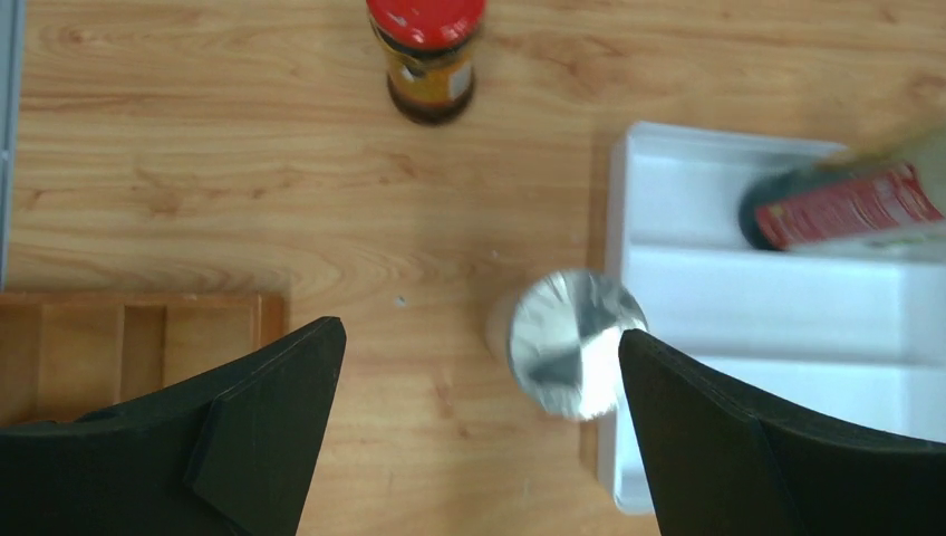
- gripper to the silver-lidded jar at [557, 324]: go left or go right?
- Right.
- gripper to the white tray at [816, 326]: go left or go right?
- Right.
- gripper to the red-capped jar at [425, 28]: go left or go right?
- Left.
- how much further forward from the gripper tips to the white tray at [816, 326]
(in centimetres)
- 14.3 centimetres.
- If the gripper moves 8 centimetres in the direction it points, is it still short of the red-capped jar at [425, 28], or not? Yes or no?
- Yes.
